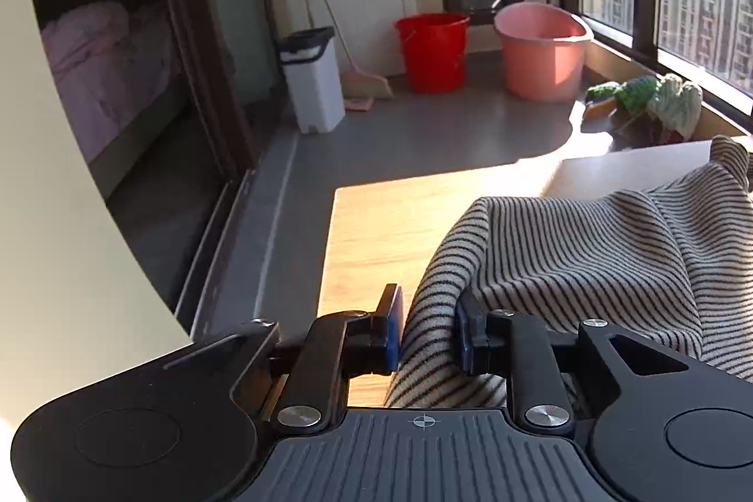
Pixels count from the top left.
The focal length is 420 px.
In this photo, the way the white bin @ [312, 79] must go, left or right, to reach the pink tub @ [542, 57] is right.
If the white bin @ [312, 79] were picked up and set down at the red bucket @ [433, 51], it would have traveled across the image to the right.
